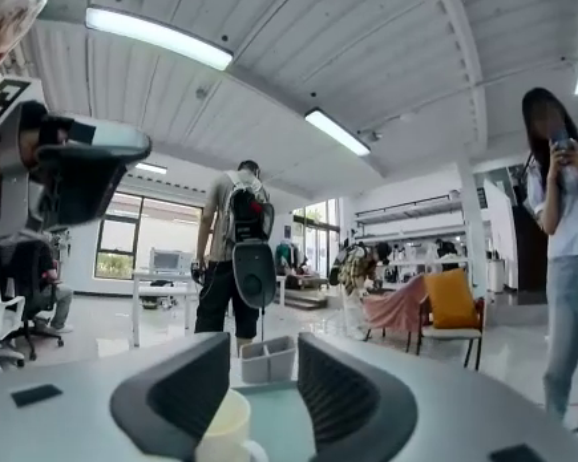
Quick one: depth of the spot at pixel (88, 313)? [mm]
about 2144 mm
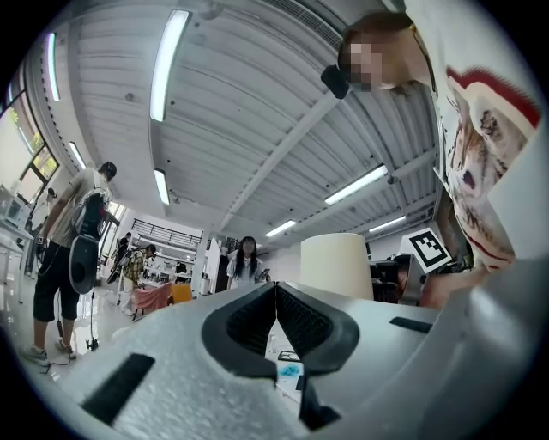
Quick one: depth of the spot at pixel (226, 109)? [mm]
about 1352 mm
